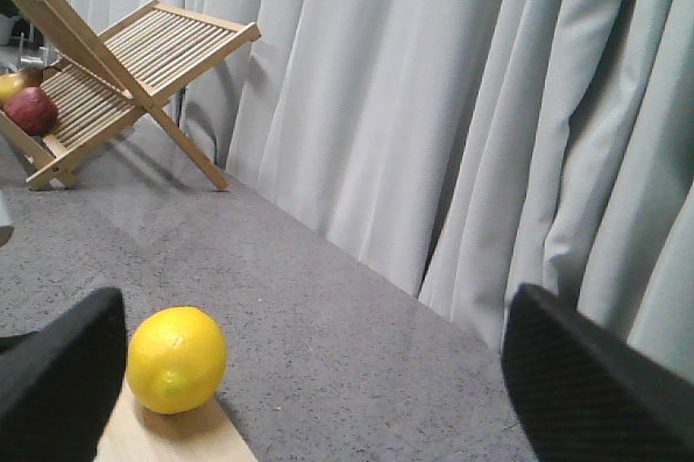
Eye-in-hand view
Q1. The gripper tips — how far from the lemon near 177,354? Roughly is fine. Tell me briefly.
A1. 26 centimetres from the fingertips.

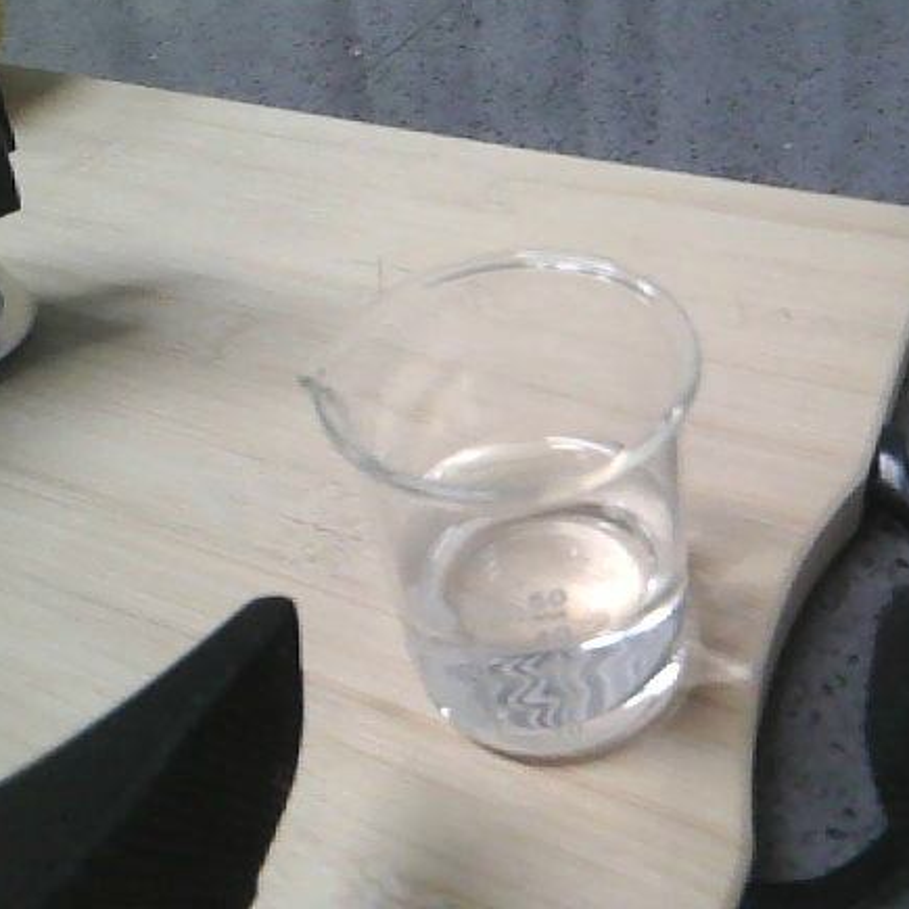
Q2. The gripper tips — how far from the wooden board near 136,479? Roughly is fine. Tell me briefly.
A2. 13 centimetres from the fingertips.

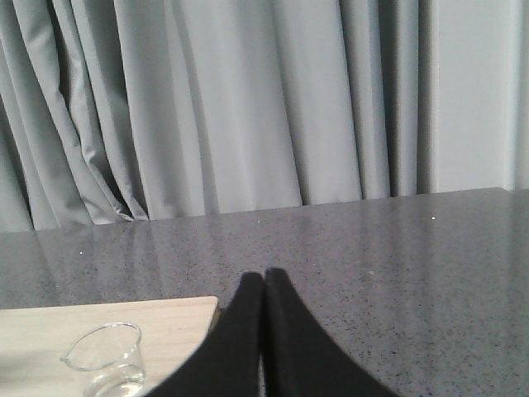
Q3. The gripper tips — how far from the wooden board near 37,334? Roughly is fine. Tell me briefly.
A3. 38 centimetres from the fingertips.

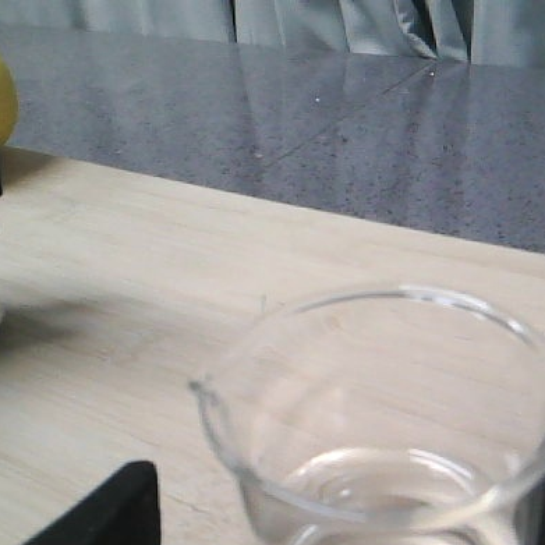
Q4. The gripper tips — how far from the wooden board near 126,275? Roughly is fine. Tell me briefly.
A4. 16 centimetres from the fingertips.

